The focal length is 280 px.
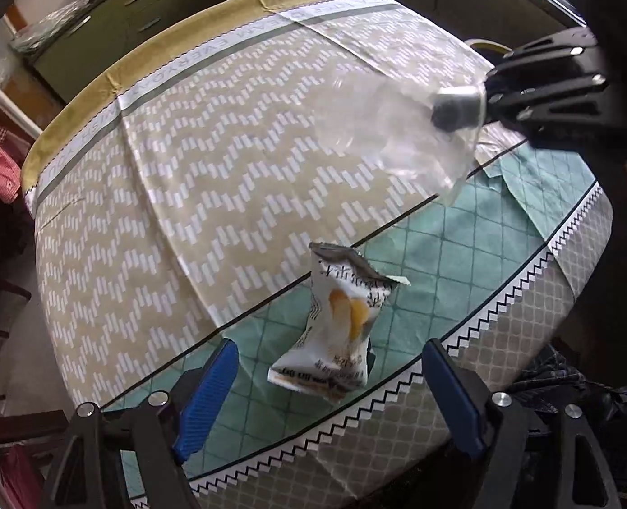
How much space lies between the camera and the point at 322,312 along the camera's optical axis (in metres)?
0.14

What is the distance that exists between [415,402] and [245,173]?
0.20m

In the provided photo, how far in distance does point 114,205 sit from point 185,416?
225 mm

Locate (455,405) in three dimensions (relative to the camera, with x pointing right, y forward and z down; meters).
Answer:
(0.047, 0.074, 0.050)

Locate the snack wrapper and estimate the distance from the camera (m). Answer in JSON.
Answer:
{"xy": [339, 323], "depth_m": 0.135}

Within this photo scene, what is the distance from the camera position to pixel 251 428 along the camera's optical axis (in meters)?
0.15

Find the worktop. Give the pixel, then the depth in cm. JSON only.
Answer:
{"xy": [197, 202], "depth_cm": 20.0}

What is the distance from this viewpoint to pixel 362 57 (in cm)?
23.9

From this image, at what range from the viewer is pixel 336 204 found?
19.1cm

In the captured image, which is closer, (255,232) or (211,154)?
(255,232)

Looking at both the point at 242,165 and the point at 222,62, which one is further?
the point at 222,62

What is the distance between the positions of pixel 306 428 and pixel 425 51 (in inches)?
15.20

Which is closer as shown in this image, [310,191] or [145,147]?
[310,191]

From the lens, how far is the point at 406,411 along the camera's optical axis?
0.15 meters

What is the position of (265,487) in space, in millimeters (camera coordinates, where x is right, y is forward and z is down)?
(-36, 139, 158)

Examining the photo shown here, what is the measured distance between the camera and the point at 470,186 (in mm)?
189

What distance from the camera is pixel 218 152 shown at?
0.21 meters

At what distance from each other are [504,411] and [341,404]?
0.374ft

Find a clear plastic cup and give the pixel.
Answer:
[404, 132]

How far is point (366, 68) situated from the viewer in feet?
0.76
